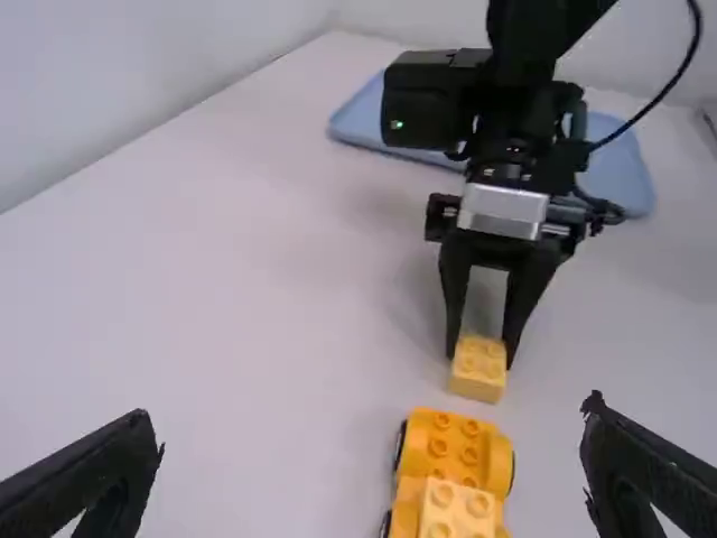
[INFO] grip width for the yellow block located at (478, 370): 3.4 cm
[INFO] the yellow block located at (478, 370) camera range: 27.8 cm
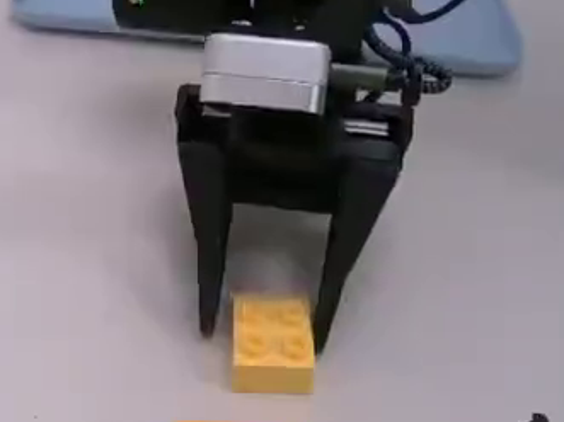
[INFO] grip width for the pale yellow studded plastic block located at (273, 336): 3.2 cm
[INFO] the pale yellow studded plastic block located at (273, 336) camera range: 27.5 cm
